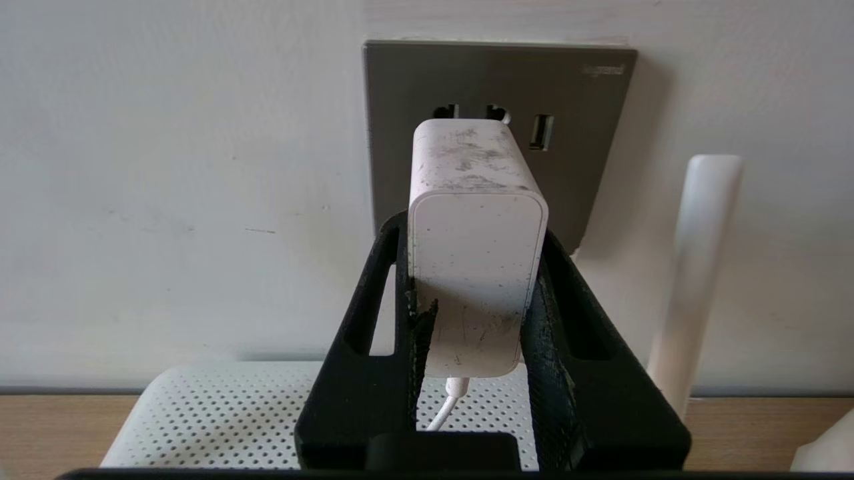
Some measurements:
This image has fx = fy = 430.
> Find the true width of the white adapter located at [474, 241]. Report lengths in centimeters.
3.0cm
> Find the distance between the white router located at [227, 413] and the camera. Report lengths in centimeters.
19.6cm
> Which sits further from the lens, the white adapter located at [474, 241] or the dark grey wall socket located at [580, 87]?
the dark grey wall socket
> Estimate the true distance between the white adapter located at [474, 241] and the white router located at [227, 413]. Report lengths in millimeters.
164mm
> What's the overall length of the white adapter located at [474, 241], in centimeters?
7.1cm
